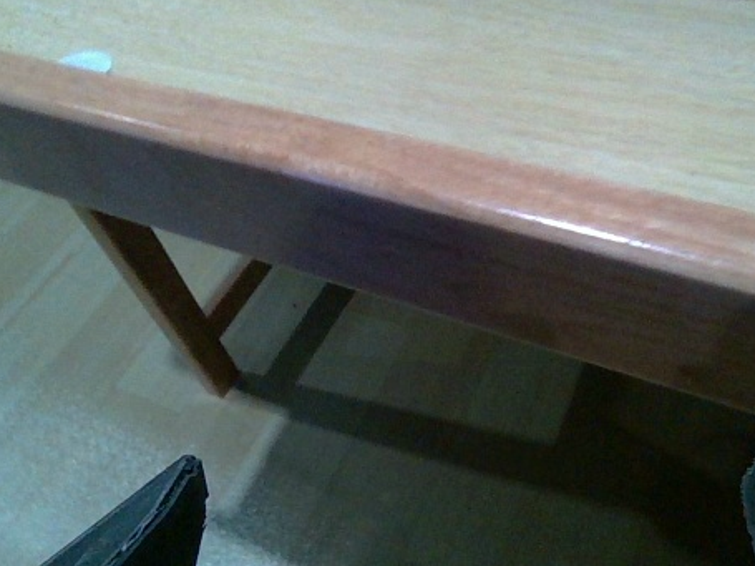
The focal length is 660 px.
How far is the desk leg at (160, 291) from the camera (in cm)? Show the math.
True span ≈ 5.5 cm
Opposite edges: (143, 304), (180, 277)
Span in the image = √((180 − 143)² + (304 − 277)²) = 46 px
Distance from the camera = focal length × true span ÷ span in the image = 660 × 5.5 ÷ 46 = 78.9 cm
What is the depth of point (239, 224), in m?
0.197
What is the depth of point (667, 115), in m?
0.186
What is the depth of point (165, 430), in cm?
96.5
